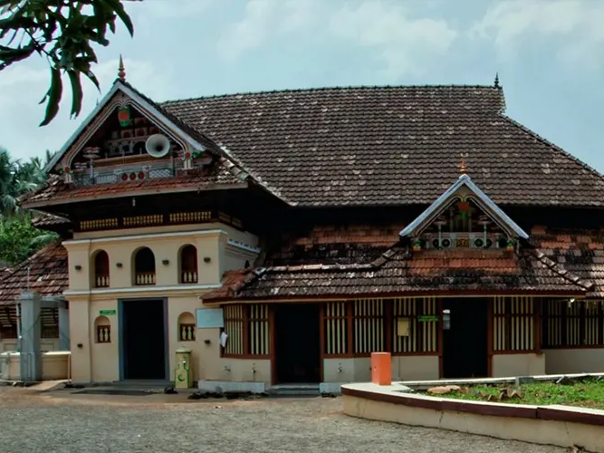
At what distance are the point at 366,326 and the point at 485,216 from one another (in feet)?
12.0

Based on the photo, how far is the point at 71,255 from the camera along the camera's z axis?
2255 centimetres

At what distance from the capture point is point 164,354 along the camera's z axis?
72.4ft

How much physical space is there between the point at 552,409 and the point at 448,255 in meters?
9.73

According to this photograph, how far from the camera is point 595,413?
1012 cm

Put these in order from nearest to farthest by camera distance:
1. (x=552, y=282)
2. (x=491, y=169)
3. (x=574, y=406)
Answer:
(x=574, y=406), (x=552, y=282), (x=491, y=169)

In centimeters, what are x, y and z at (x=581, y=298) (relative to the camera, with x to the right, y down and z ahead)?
(630, 162, 2045)

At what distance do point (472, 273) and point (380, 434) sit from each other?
8.33m

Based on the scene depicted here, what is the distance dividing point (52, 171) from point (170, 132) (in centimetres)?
321

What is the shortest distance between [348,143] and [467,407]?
13.5m

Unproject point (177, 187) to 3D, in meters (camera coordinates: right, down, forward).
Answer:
(-2.76, -0.85, 20.24)

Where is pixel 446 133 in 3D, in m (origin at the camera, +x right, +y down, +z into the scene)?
(3.94, -2.52, 24.74)

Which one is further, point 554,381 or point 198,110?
point 198,110

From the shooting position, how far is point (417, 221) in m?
20.3

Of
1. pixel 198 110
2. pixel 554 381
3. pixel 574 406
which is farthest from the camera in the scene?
pixel 198 110

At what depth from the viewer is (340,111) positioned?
2605 cm

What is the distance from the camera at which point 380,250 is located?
71.4 ft

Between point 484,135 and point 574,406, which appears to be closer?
point 574,406

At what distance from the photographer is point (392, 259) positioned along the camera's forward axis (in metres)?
20.2

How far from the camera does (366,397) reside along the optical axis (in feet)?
45.2

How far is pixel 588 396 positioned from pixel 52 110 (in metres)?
10.9

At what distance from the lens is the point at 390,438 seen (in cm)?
1152
